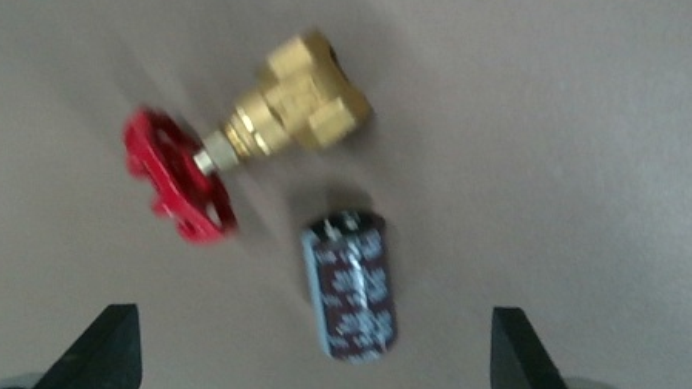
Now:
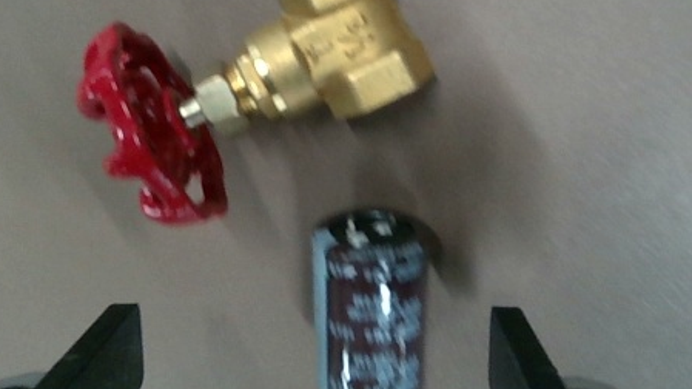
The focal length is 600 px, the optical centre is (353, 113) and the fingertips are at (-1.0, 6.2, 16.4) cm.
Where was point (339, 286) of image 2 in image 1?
[325, 268]
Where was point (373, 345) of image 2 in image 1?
[355, 306]
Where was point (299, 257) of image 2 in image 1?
[293, 251]
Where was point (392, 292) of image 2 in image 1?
[362, 267]
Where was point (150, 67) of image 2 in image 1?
[167, 133]
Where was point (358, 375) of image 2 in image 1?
[347, 330]
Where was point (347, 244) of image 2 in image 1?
[326, 237]
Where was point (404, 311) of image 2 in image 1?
[373, 279]
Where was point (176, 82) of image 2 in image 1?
[189, 140]
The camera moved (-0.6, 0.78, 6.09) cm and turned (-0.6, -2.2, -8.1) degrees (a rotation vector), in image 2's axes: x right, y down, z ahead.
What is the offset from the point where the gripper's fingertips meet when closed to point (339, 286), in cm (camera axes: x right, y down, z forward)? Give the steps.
In image 1: (325, 268)
Lens distortion: small
Corrected for the turn = (325, 268) rotated by (0.6, 2.2, 8.1) degrees = (327, 257)
Disparity in y = 257 - 286 = -29 px
Pixels from centre = 257 - 113 = 144 px
Depth = (focal length · move down - pixels from centre · move ahead) / disparity = (600 · 0.78 - 144 · 6.09) / (-29) = (468 - 876.96) / (-29) = -408.96 / (-29) = 14.1 cm
Right of the camera = (x - centre x) · depth / focal length = (339 - 353) · 14.1 / 600 = -0.3 cm
Down from the camera = (y - centre y) · depth / focal length = (286 - 113) · 14.1 / 600 = 4.1 cm
From the fingertips = (right, down, depth) - fingertips = (-0.3, 4.1, 14.1) - (-1.0, 6.2, 16.4) = (0.7, -2.1, -2.3) cm
Between the fingers? no
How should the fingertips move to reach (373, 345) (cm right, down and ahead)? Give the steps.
In image 1: (355, 306)
Lens distortion: small
Corrected for the turn = (355, 306) rotated by (0.6, 2.2, 8.1) degrees = (351, 299)
Disparity in y = 299 - 345 = -46 px
Pixels from centre = 299 - 113 = 186 px
Depth = (focal length · move down - pixels from centre · move ahead) / disparity = (600 · 0.78 - 186 · 6.09) / (-46) = (468 - 1132.74) / (-46) = -664.74 / (-46) = 14.5 cm
Right of the camera = (x - centre x) · depth / focal length = (373 - 353) · 14.5 / 600 = 0.5 cm
Down from the camera = (y - centre y) · depth / focal length = (345 - 113) · 14.5 / 600 = 5.6 cm
From the fingertips = (right, down, depth) - fingertips = (0.5, 5.6, 14.5) - (-1.0, 6.2, 16.4) = (1.5, -0.6, -1.9) cm
Between the fingers? yes
